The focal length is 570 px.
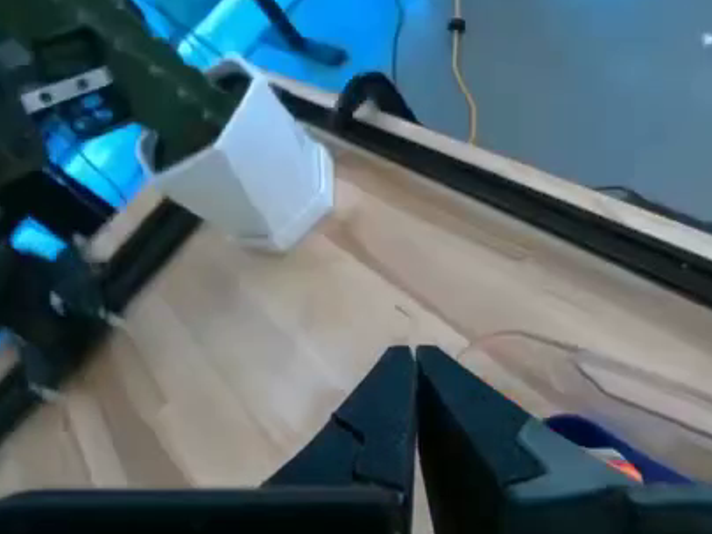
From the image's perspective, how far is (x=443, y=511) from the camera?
0.081 metres

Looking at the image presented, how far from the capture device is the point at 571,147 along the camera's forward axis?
1.578 m

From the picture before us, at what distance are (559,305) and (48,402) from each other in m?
0.552

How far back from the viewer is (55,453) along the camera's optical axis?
0.574 metres

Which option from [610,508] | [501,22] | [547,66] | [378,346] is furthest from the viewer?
[501,22]

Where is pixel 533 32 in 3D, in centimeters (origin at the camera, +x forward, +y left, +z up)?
(194.4, -60.5, 79.9)

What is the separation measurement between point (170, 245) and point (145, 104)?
24.1 cm

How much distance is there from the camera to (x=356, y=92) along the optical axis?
58.2cm

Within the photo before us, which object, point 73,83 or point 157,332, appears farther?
point 157,332

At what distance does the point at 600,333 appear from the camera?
35.1 cm

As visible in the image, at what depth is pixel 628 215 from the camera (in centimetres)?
37.2

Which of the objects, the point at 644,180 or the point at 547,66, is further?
the point at 547,66

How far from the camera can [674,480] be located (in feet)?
0.938

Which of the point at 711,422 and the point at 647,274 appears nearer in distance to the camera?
the point at 711,422

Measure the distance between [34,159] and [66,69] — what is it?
6.6 centimetres

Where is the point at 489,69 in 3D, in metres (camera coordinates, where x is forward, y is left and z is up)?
(1.953, -0.456, 0.675)

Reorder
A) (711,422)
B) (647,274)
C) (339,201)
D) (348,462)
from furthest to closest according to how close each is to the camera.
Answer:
1. (339,201)
2. (647,274)
3. (711,422)
4. (348,462)

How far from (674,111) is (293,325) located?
1.387 m

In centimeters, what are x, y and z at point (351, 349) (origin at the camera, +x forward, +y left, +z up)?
(44.8, 0.3, -6.5)

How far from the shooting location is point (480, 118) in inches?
72.56

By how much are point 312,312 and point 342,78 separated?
2.126 metres

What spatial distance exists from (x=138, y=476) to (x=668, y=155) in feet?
4.598

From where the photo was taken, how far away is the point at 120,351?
61.0cm
